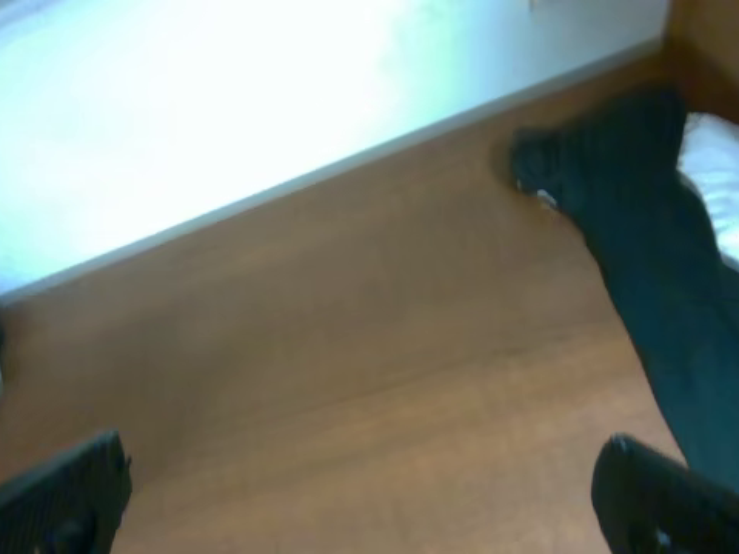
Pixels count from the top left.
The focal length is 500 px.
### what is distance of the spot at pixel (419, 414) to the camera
567 millimeters.

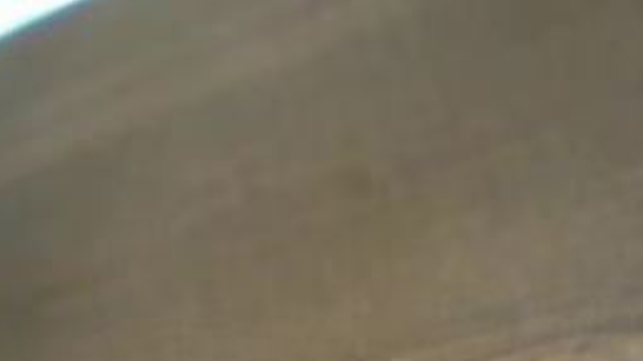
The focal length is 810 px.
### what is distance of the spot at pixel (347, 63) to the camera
612 millimeters.

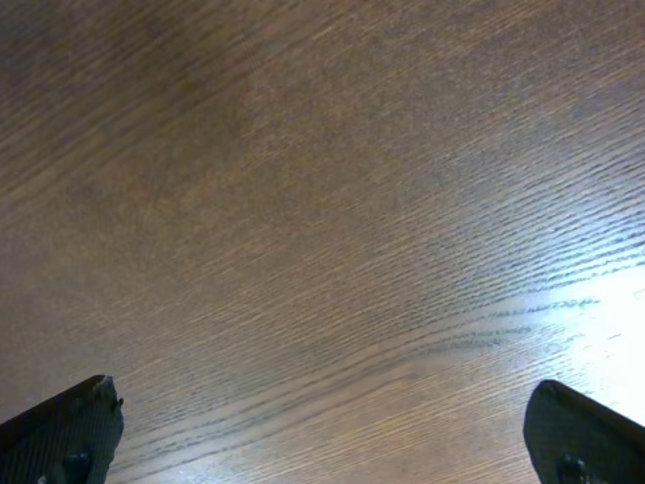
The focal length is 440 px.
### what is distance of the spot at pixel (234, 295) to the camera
227 millimeters.

